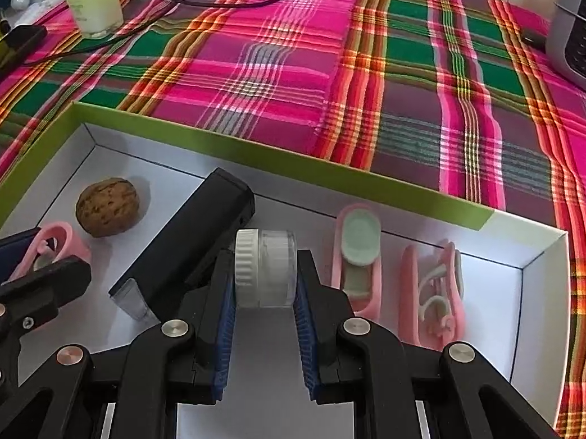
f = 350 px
Q: What does the white lid near 266,268 measure across?
A: roughly 2.0 cm
Q: Please tell me the depth of the black bike light near 195,241 as seen from the camera.
A: roughly 12.0 cm
Q: Find the depth of the white lid near 266,268.
A: roughly 11.0 cm
